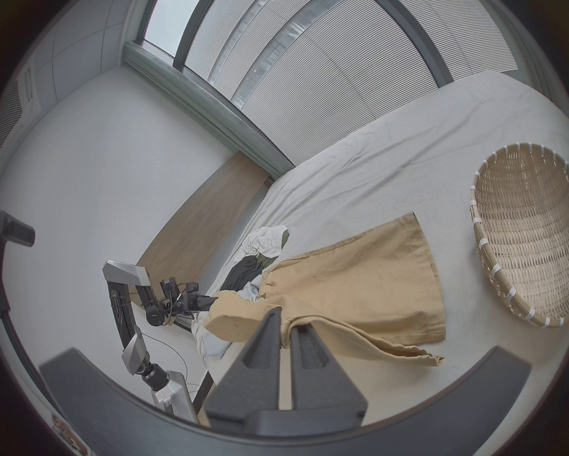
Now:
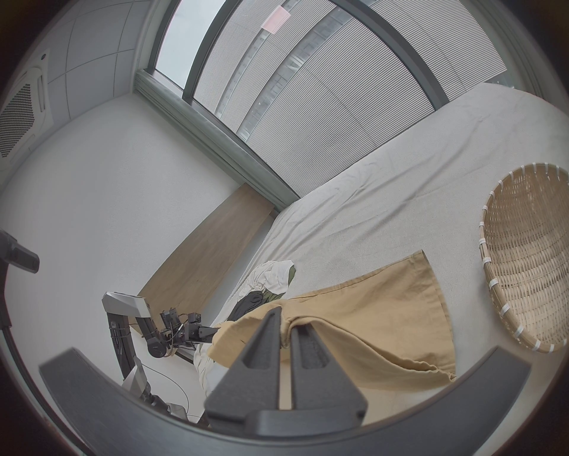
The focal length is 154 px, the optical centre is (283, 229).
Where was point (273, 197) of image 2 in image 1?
[268, 166]
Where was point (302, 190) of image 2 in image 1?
[297, 159]
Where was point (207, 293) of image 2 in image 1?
[203, 262]
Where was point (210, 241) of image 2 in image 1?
[204, 210]
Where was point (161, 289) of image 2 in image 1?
[157, 260]
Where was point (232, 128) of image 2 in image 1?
[226, 96]
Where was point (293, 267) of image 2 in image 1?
[287, 232]
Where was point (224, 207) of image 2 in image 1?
[217, 176]
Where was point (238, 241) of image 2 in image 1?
[232, 209]
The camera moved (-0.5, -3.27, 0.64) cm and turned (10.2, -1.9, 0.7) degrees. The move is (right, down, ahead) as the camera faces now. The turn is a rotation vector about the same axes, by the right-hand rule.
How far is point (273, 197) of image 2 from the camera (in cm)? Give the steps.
In image 1: (268, 166)
Lens distortion: small
Corrected for the turn = (268, 166) rotated by (-10.2, 1.9, -0.7) degrees = (273, 196)
Shift in y = 196 − 197 = -1 px, too small to triangulate
Estimated depth ≈ 148.0 cm
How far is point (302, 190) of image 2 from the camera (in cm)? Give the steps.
In image 1: (297, 159)
Lens distortion: small
Corrected for the turn = (297, 159) rotated by (-10.2, 1.9, -0.7) degrees = (301, 190)
Shift in x = 301 − 302 = -1 px, too small to triangulate
Estimated depth ≈ 143.9 cm
